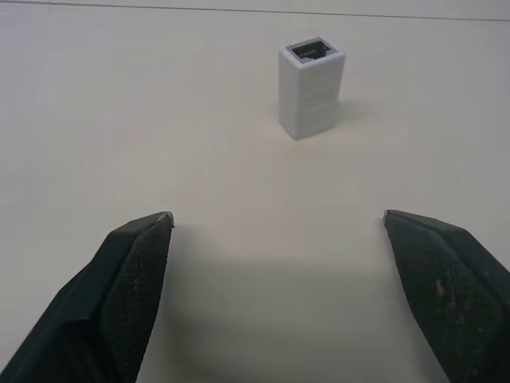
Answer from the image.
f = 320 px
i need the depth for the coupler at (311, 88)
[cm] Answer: Approximately 11.5 centimetres.
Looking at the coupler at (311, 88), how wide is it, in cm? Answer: Around 2.3 centimetres across.
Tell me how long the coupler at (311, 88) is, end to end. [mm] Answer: Maybe 38 millimetres.
